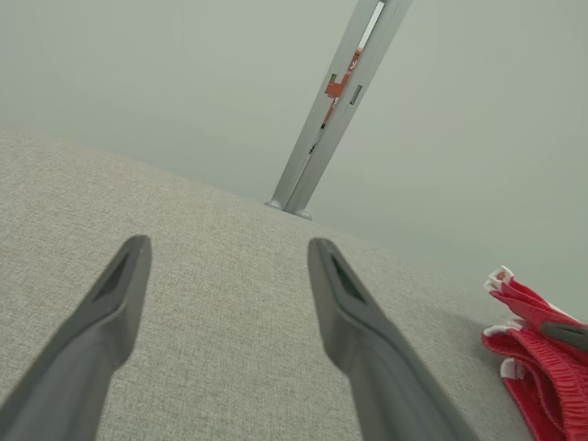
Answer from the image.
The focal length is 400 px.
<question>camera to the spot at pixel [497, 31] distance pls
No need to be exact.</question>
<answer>71 cm</answer>
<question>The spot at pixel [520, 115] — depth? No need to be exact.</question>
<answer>78 cm</answer>
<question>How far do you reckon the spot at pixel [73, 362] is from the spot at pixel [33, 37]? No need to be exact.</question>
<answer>75 cm</answer>
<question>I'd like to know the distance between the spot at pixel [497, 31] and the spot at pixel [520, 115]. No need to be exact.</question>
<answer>16 cm</answer>
